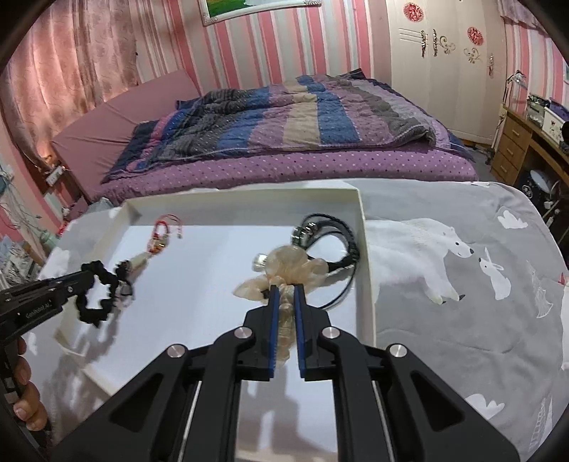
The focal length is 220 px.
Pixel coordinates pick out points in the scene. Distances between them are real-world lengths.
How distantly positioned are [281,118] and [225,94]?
0.695 metres

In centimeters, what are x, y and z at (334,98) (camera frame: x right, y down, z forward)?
(33.1, -90.9, 125.0)

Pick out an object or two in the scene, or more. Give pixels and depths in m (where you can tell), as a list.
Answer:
- grey bedspread [462,284]: 0.158 m
- black cord necklace [341,245]
- black scrunchie [96,301]

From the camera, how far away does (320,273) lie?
0.136m

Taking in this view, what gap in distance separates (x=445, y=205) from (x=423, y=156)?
0.733 meters

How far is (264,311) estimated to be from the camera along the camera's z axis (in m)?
0.092

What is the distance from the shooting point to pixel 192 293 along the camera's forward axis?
0.198 m

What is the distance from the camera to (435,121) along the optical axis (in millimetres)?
869

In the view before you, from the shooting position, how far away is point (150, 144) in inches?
47.87

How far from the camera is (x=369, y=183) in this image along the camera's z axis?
273 millimetres

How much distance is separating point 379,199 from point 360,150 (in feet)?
2.237

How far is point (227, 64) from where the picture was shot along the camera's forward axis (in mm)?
2011

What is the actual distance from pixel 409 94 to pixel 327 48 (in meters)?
1.074

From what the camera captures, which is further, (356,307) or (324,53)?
(324,53)

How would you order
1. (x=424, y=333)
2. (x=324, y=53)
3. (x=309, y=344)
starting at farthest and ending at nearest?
1. (x=324, y=53)
2. (x=424, y=333)
3. (x=309, y=344)

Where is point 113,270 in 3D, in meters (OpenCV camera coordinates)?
(-0.236, 0.051, 0.229)

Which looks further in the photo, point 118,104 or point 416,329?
point 118,104

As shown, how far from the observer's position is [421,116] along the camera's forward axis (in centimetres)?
87.9
